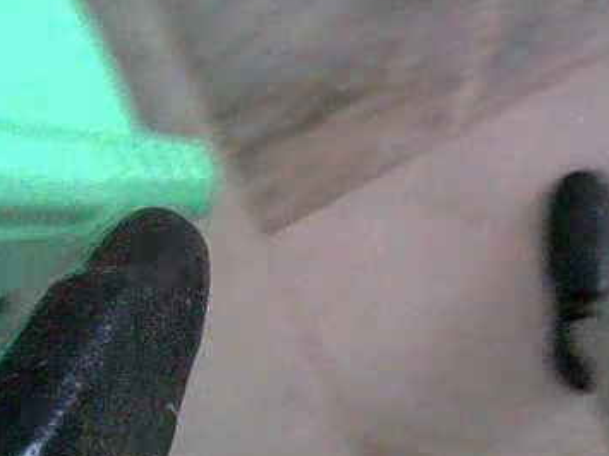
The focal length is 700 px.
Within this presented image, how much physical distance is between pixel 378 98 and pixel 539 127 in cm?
15.1

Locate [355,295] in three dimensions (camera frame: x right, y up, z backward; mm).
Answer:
(50, -65, -673)

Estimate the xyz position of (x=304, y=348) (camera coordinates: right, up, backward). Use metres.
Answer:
(0.001, -0.118, -0.691)

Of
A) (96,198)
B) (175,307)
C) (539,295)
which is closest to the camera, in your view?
(175,307)

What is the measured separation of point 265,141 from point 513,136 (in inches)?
9.32

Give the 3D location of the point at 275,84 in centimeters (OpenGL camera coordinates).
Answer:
(-2.8, 13.8, -67.5)

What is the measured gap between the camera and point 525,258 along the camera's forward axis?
627 millimetres

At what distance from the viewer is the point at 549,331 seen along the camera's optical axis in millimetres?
629

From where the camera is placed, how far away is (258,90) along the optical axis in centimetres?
68.1

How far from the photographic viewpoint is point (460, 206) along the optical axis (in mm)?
638

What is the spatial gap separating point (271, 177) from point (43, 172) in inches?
9.87

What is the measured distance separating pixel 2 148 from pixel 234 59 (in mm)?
287

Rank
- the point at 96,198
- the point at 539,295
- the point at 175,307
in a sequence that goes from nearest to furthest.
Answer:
1. the point at 175,307
2. the point at 96,198
3. the point at 539,295

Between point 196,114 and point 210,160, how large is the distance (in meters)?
0.060

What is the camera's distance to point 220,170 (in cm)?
69.6

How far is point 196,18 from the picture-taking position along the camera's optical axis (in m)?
0.692

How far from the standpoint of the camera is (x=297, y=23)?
664 millimetres

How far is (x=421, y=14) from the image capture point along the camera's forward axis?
63.1cm

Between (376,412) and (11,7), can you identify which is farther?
(376,412)

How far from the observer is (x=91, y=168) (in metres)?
0.517

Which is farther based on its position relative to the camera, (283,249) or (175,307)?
(283,249)

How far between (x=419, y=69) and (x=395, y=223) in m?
0.146
